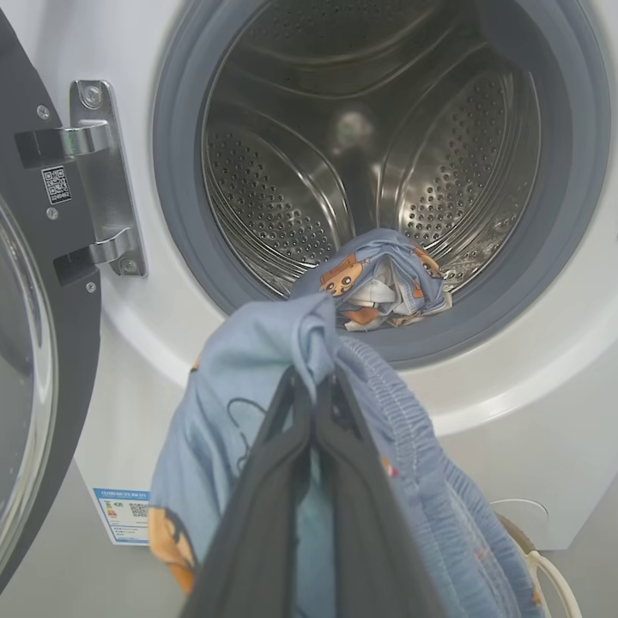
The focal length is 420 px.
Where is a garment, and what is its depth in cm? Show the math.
Pixel: (380, 277)
Endpoints: (351, 241), (382, 325)
Size in the image = sqrt((382 - 351)^2 + (325 - 241)^2) = 90 px
Real size ≈ 9.0 cm
Depth = focal length * real size / size in the image = 420 * 9.0 / 90 = 42.0 cm
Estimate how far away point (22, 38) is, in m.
0.249
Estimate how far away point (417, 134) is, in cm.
62.4
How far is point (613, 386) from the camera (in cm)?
39.4
